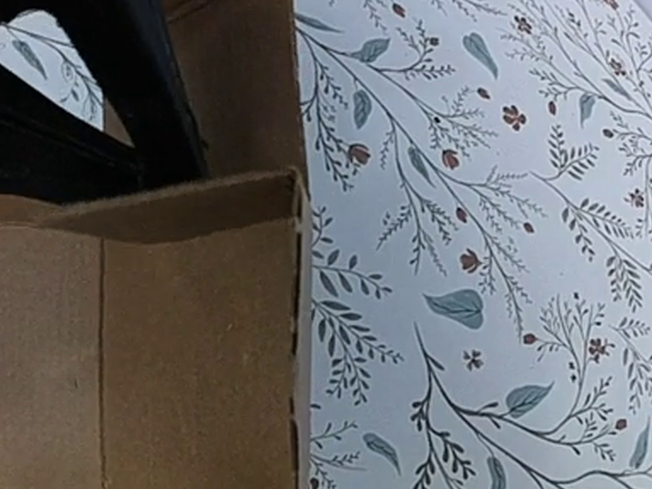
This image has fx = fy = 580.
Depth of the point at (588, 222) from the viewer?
From the lens, the point at (588, 222) is about 326 millimetres away.
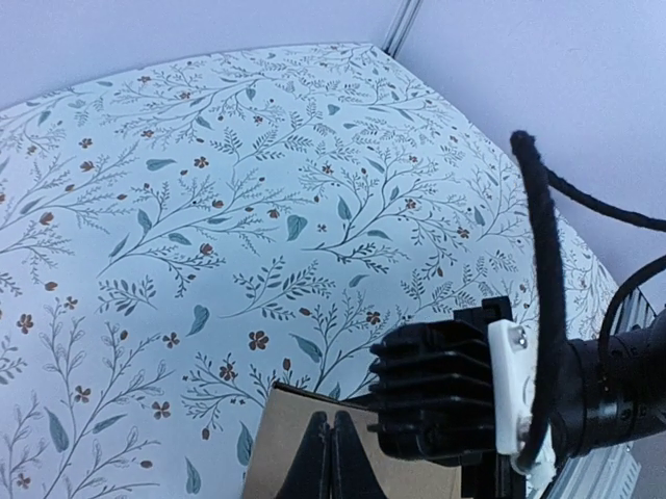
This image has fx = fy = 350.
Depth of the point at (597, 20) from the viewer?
From the lens, the point at (597, 20) is about 386 millimetres away.
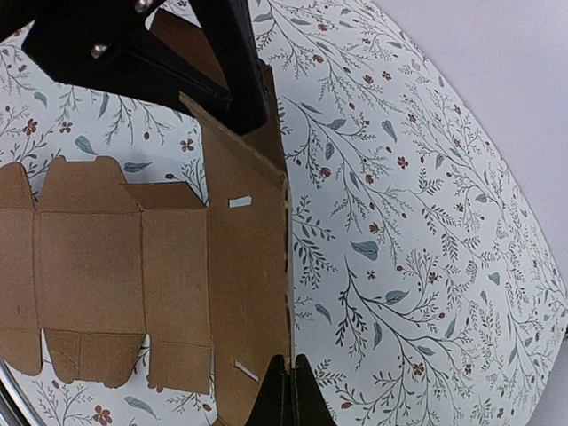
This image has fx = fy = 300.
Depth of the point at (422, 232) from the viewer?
From the lens, the point at (422, 232) is about 329 millimetres away.
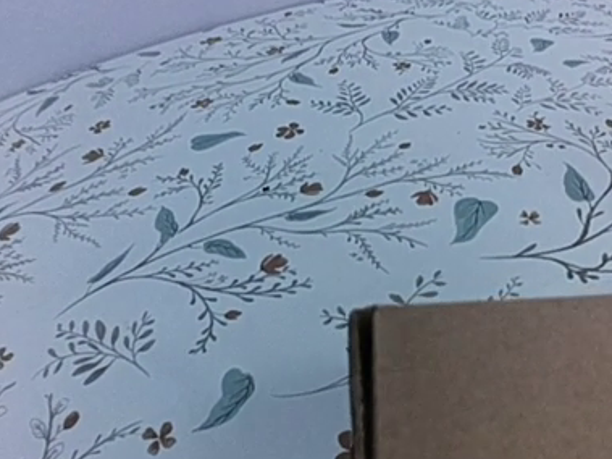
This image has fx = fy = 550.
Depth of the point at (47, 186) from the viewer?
From the lens, the point at (47, 186) is about 315 millimetres away.
